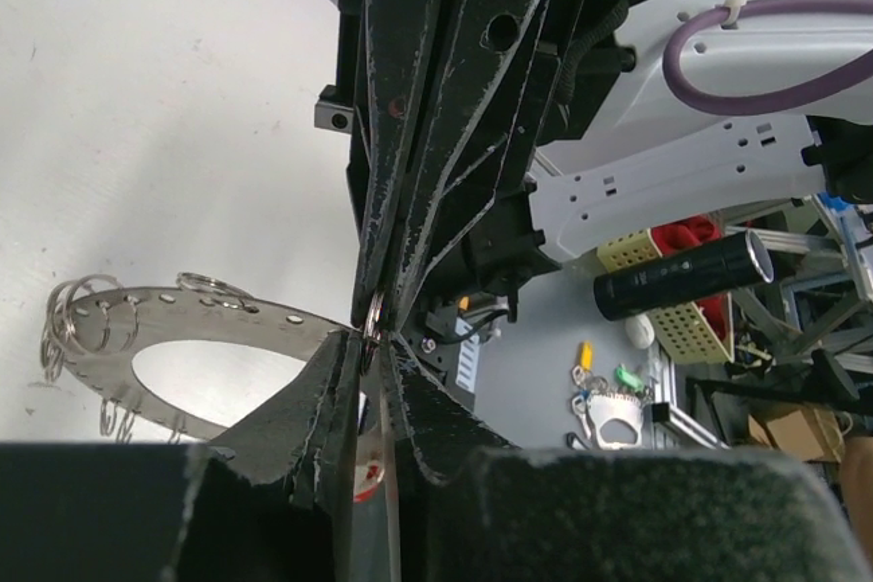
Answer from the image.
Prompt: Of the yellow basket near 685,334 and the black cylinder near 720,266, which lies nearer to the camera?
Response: The black cylinder

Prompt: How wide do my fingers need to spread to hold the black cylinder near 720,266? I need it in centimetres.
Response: 6.3 centimetres

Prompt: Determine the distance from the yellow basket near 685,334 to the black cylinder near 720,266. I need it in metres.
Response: 0.214 metres

